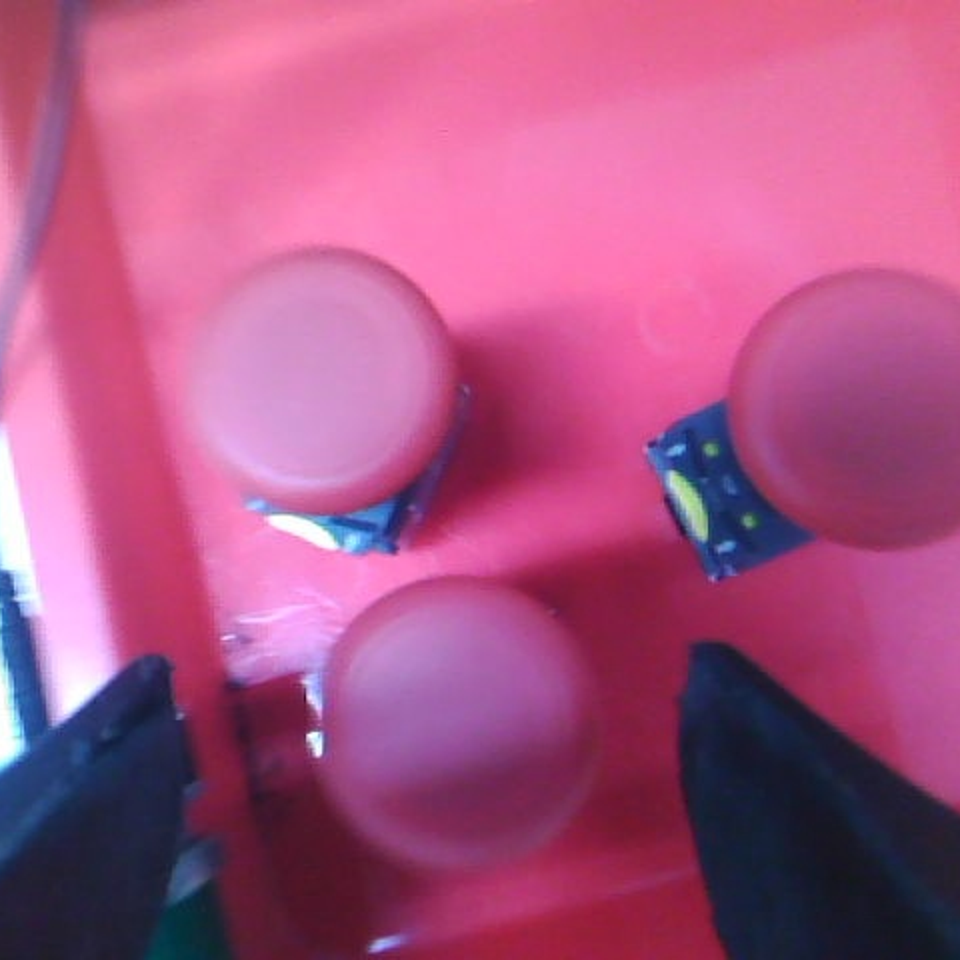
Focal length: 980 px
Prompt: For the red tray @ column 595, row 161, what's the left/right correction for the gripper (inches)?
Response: right by 1.3 inches

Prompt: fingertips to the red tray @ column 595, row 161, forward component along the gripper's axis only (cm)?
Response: 13.2 centimetres

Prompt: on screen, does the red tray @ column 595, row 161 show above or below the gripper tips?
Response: above

